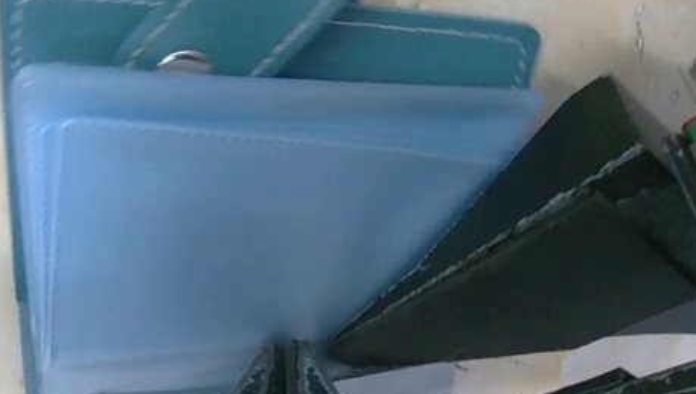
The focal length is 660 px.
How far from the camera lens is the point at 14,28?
108mm

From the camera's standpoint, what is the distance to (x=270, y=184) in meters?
0.123

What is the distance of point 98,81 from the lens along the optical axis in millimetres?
104

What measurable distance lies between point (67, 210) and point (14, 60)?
26 mm

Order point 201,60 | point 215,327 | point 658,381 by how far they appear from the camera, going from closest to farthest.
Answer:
point 658,381, point 201,60, point 215,327

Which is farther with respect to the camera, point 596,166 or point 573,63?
point 573,63

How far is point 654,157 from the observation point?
11.5cm

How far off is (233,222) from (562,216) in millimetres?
60

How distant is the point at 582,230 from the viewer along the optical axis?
0.123 metres

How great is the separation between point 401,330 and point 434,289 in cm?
1.5

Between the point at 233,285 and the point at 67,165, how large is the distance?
0.041 m

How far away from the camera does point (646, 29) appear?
15.7 centimetres

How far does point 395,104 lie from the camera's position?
5.01 inches

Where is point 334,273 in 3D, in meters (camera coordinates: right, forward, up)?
(-0.003, 0.139, -0.016)

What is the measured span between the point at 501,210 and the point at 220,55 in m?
0.061

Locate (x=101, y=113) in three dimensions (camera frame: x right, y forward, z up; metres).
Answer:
(-0.040, 0.106, 0.013)

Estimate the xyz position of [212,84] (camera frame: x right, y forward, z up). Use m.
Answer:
(-0.023, 0.112, 0.019)

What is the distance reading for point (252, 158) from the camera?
0.120 meters

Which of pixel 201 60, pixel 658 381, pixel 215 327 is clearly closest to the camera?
pixel 658 381

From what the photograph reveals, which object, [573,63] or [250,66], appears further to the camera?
[573,63]

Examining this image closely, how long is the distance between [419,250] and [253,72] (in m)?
0.053

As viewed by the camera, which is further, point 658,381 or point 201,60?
point 201,60

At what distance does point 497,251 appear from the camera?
5.02 inches
